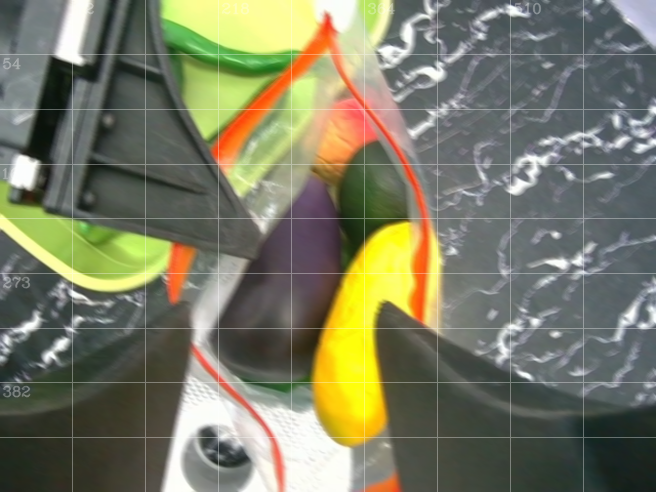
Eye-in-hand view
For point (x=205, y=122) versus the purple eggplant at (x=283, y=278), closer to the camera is the purple eggplant at (x=283, y=278).
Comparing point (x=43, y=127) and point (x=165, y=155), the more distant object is point (x=165, y=155).
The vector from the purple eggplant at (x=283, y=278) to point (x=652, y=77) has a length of 0.444 m.
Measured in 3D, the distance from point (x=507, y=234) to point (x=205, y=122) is 0.299 m.
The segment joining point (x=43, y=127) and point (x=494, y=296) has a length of 0.379 m.
